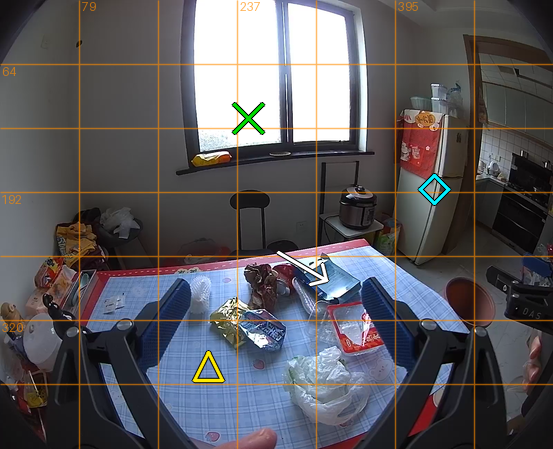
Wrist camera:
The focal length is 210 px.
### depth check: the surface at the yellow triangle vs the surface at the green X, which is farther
surface at the green X

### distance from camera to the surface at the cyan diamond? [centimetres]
134

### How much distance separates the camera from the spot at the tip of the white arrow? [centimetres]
58

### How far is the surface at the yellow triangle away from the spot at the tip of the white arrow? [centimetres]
40

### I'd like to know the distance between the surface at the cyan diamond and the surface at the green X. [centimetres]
152

